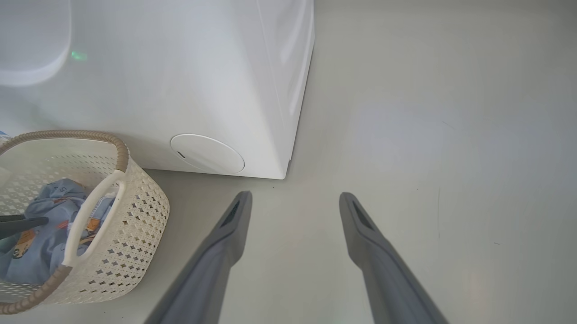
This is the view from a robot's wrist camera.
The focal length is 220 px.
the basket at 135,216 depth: 28.5 cm
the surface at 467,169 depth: 34.3 cm
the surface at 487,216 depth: 30.2 cm
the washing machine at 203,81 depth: 19.8 cm
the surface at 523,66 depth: 44.5 cm
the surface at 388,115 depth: 42.5 cm
